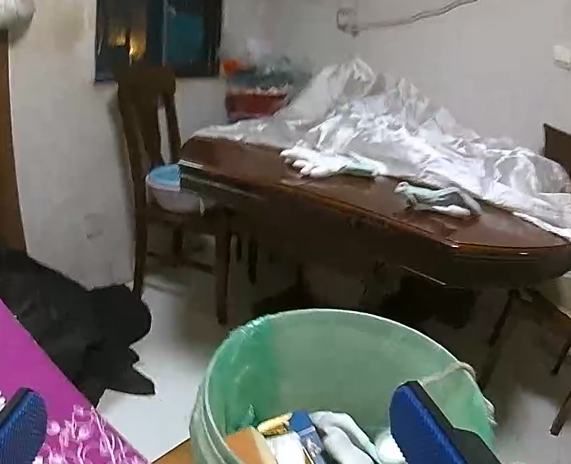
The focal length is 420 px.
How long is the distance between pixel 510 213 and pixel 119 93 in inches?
53.00

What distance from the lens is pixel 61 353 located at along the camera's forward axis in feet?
3.53

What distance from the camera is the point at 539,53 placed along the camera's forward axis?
136.1 cm

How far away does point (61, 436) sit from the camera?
234 millimetres

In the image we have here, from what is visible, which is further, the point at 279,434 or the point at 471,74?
the point at 471,74

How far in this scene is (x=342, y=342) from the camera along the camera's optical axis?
431mm

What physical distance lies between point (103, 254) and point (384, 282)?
49.46 inches

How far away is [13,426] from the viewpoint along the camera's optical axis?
0.07 meters

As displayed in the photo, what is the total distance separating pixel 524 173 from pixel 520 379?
928 mm

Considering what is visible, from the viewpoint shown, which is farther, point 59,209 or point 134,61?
point 134,61

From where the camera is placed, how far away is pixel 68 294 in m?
1.33

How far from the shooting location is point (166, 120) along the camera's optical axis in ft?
5.55

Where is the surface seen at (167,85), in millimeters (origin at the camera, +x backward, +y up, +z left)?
(-1654, 632, 479)

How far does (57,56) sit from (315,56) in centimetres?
121.1

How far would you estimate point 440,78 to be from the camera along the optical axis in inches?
64.55

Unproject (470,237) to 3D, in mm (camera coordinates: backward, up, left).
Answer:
(-637, -3, -303)

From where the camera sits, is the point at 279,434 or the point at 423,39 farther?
the point at 423,39

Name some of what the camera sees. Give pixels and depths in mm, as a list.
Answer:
- green bag (284,364): 423 mm
